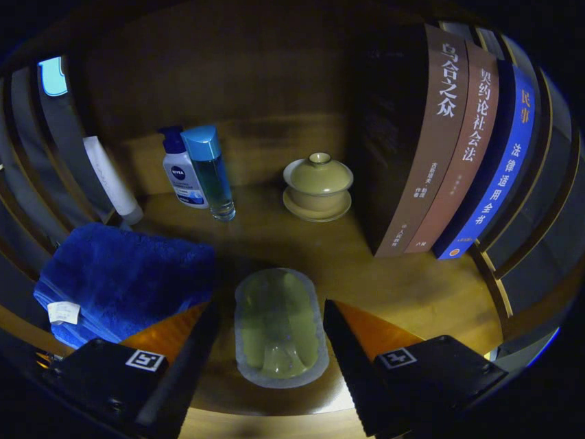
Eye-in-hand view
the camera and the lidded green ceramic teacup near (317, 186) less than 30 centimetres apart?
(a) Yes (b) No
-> (a)
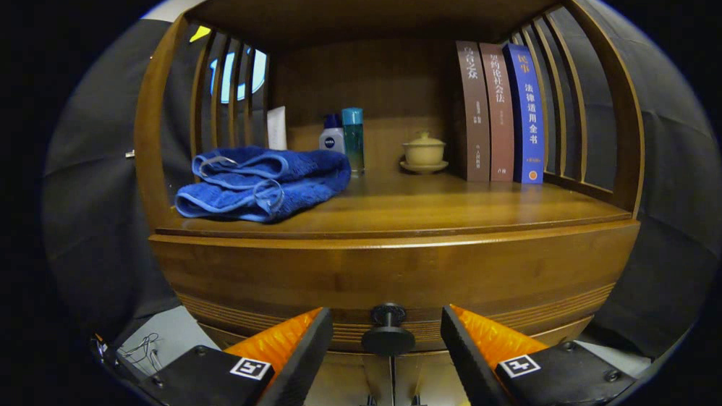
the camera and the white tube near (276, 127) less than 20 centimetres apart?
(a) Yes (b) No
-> (b)
